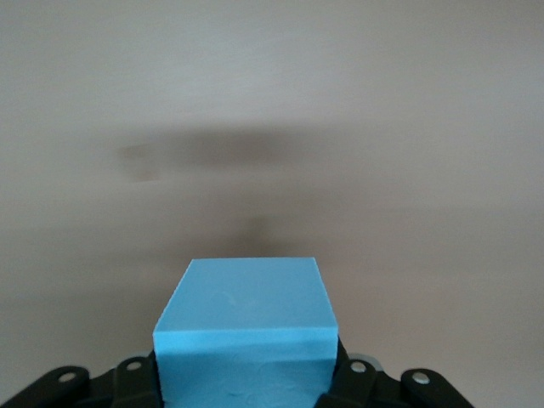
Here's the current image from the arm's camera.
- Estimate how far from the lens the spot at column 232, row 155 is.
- About 0.256 metres from the camera.
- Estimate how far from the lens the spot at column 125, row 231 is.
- About 0.267 metres from the camera.
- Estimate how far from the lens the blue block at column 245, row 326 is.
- About 0.119 metres from the camera.
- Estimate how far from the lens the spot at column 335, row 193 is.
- About 0.272 metres from the camera.
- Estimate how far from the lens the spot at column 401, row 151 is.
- About 0.267 metres from the camera.
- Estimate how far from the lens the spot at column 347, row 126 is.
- About 0.256 metres from the camera.
